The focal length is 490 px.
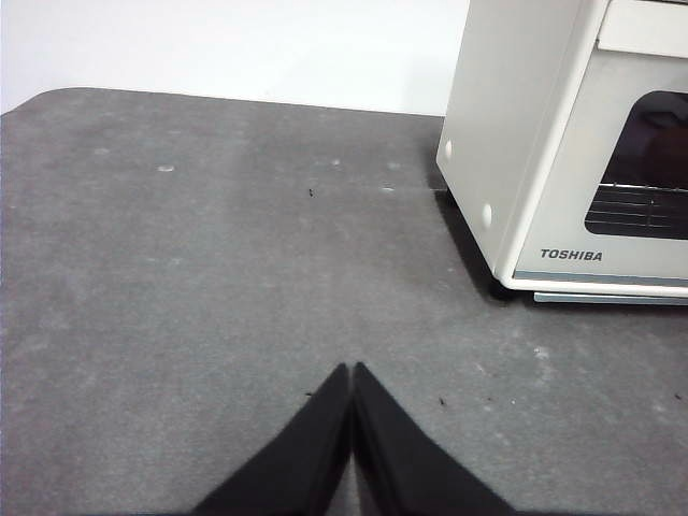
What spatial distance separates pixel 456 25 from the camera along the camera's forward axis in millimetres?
661

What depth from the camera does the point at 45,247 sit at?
35.7 cm

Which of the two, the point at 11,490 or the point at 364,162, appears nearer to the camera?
the point at 11,490

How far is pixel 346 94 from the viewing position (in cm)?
70.4

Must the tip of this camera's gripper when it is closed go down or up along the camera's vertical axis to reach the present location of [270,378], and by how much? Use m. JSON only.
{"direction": "down", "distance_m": 0.038}

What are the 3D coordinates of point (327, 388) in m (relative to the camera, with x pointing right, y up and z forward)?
(-0.005, -0.028, 0.106)

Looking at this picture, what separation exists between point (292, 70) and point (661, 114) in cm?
51.7

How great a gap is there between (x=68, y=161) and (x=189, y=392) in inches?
13.23

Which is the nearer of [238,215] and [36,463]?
[36,463]

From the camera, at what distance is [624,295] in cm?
33.7

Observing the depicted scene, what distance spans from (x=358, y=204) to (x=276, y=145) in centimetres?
16.2

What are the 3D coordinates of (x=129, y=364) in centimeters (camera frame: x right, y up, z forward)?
(-12.4, -5.9, 27.4)

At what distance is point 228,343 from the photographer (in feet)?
0.969

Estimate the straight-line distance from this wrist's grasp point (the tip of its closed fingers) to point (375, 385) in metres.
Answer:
0.021

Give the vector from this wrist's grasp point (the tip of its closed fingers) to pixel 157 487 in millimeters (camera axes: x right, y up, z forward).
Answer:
(-87, -72, 94)

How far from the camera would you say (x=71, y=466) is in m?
0.221

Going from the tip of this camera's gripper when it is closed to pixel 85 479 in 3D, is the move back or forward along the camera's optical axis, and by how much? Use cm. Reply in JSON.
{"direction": "forward", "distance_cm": 9.3}

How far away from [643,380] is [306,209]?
0.292 metres

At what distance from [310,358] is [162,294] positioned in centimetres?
11.3

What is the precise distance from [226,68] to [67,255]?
0.414 m

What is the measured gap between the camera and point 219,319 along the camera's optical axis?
0.312m

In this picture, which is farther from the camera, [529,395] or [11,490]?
[529,395]

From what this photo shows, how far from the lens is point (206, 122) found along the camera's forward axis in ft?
2.008

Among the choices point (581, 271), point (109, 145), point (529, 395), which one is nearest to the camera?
point (529, 395)

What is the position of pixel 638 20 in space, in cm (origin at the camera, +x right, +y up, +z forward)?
(13.6, 11.3, 23.3)

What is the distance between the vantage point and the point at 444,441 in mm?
253

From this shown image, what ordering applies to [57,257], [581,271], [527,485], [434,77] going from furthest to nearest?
[434,77]
[57,257]
[581,271]
[527,485]
